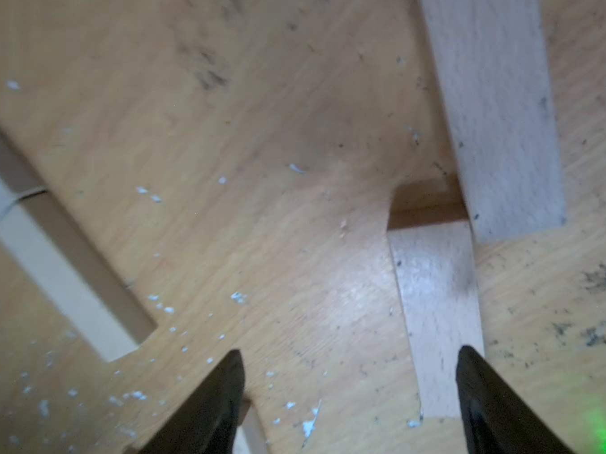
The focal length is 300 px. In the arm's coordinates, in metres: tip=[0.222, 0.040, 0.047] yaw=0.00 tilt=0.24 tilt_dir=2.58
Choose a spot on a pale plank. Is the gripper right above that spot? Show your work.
Pale plank: pixel (437, 308)
Where the gripper would land: (364, 284)
Offset right in the picture ≈ 0.030 m
Offset up in the picture ≈ 0.003 m
Picture right, in the arm's axes = (cos(yaw), sin(yaw)) = (cos(0.00), sin(0.00)) = (1.000, 0.000)
Picture up, in the arm's axes = (-sin(yaw), cos(yaw)) = (0.000, 1.000)
Move = offset right * picture right + offset up * picture up = 0.030 * (1.000, 0.000) + 0.003 * (0.000, 1.000) = (0.030, 0.003) m
New position = tip + move = (0.222, 0.040) + (0.030, 0.003) = (0.252, 0.043) m
Length of the move = sqrt(0.030^2 + 0.003^2) = 0.030 m
Lined up (within 0.02 m)? 0.030 >= 0.02, so no
